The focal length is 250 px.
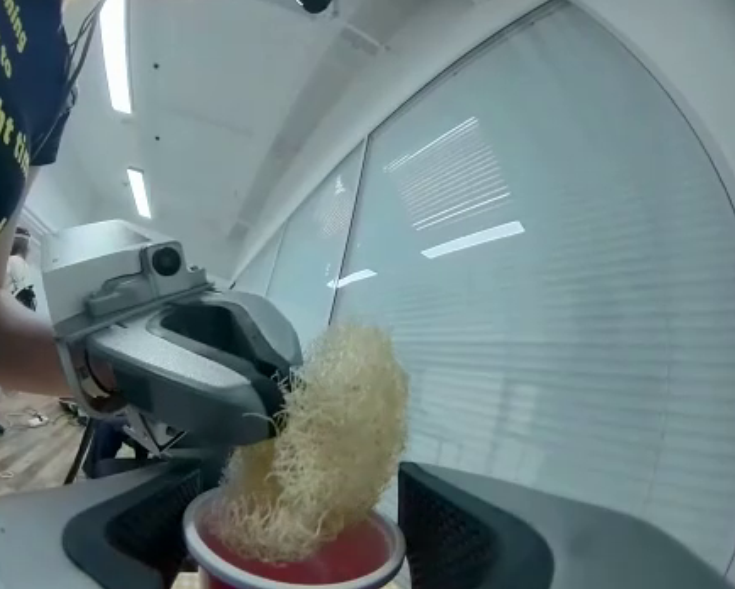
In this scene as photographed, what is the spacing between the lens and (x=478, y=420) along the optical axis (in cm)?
46.4

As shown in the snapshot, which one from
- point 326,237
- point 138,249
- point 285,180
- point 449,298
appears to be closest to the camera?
point 138,249

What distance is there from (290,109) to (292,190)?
3.131 feet

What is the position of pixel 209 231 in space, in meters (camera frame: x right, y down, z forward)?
(-2.752, -1.251, 4.046)

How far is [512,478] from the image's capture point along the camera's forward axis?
1.198 feet

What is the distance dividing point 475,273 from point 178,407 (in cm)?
63.2

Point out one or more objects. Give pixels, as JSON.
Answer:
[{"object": "pale straw-coloured loofah scrubber", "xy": [327, 430]}]

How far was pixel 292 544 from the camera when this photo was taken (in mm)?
49

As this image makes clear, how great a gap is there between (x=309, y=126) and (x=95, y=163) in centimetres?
331.0

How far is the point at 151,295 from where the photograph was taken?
10.7 cm

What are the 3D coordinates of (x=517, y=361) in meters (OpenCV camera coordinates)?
(0.284, 0.113, 0.457)

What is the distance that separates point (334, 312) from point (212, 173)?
380.0cm

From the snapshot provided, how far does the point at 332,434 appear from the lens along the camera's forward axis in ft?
0.21

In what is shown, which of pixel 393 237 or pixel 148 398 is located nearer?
pixel 148 398

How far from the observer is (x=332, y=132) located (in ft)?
6.73

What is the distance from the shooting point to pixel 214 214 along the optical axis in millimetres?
4117

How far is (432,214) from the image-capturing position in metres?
0.79

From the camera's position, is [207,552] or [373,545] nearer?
[207,552]
